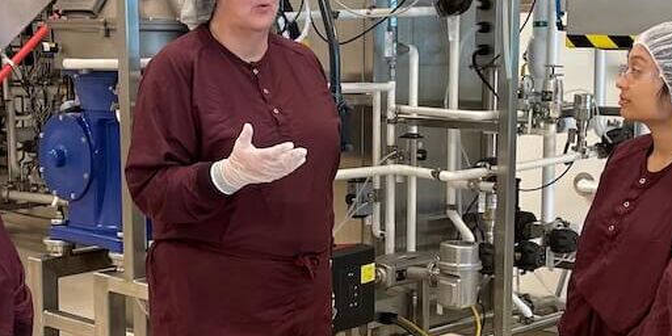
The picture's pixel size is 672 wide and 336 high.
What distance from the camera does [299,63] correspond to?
2507mm

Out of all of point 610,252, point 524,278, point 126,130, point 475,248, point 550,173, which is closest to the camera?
point 610,252

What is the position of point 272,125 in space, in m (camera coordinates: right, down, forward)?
(-0.13, -0.09, 2.38)

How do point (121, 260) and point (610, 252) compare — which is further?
point (121, 260)

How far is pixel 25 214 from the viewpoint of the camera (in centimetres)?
733

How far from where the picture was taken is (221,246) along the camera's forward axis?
7.70ft

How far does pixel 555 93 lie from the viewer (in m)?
3.90

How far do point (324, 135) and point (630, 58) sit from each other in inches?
26.6

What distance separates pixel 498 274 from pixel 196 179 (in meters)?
1.57

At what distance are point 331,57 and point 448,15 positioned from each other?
73 cm

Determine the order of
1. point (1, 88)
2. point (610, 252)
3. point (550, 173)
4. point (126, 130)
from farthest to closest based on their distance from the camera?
point (1, 88), point (550, 173), point (126, 130), point (610, 252)

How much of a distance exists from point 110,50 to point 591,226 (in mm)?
1922

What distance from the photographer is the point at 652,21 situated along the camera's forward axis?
2640 mm

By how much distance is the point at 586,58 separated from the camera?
5.45 meters

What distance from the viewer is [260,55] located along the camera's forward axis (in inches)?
95.8

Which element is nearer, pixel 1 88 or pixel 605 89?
pixel 605 89

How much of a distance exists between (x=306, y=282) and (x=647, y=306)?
74cm

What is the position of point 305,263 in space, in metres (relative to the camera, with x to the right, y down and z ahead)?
(-0.07, 0.20, 2.41)

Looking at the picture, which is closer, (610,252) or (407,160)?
(610,252)

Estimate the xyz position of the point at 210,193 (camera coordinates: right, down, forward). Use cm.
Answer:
(-25, 5, 225)

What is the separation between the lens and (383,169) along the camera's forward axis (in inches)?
136

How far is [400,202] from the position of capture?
397cm

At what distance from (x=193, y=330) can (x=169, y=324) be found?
0.23ft
